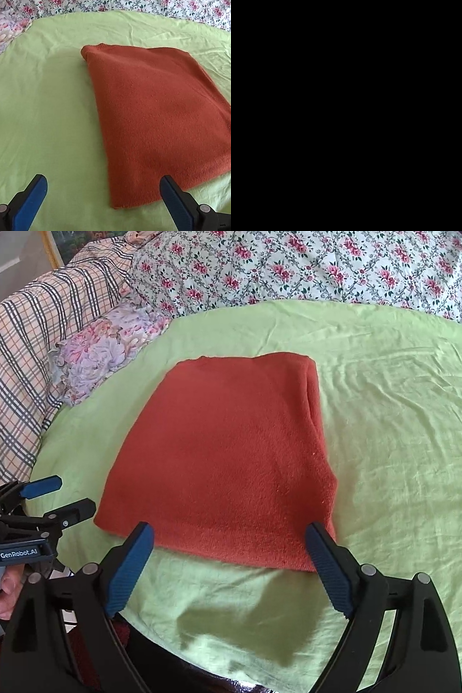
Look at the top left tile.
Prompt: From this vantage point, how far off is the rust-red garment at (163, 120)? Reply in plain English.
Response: 7.4in from the camera.

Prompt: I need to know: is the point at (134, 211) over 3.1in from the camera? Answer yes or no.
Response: yes

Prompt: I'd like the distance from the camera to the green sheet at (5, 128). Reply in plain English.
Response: Looks like 8.6in.

